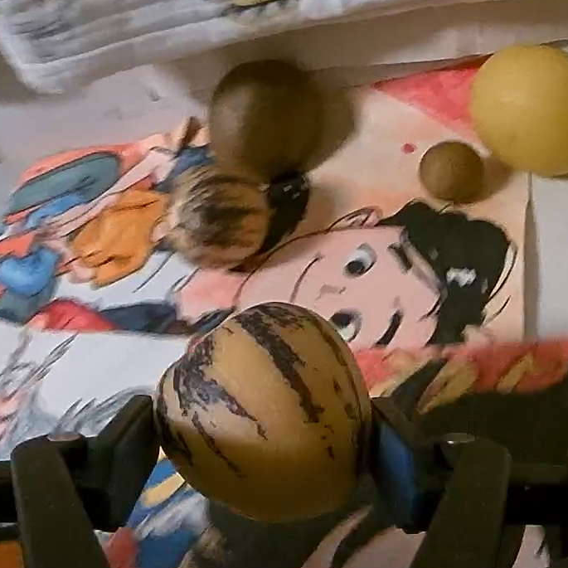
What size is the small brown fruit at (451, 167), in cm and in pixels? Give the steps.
Real span ≈ 2.7 cm
Edge pixels: (451, 141), (451, 204)
Apparent span = 204 - 141 = 63 px
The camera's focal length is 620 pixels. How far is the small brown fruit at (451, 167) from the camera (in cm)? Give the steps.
Distance from the camera = focal length × real span / apparent span = 620 × 2.7 / 63 = 26.6 cm
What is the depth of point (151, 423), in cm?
12.5
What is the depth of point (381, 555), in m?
0.17
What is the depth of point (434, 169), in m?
0.25
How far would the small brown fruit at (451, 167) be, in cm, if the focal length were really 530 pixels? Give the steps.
Distance from the camera = focal length × real span / apparent span = 530 × 2.7 / 63 = 22.7 cm
